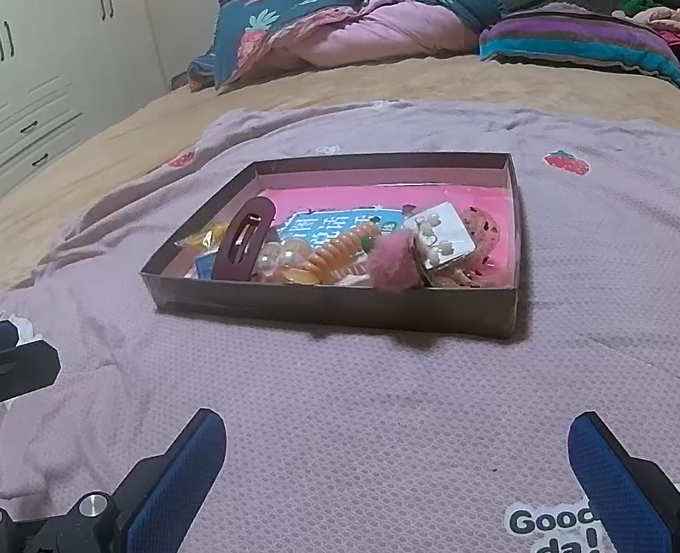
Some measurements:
the pink pompom at pixel 396,262 distance from lens = 0.246 m
depth to the shallow dark box at pixel 331,308 = 0.286 m
camera proximity the surface at 235,277 vs the surface at 624,77 = the surface at 235,277
spatial distance the shallow dark box at pixel 331,308 to the pink pompom at pixel 396,262 = 0.063 m
greater camera distance (the surface at 147,448, the surface at 145,300) = the surface at 145,300
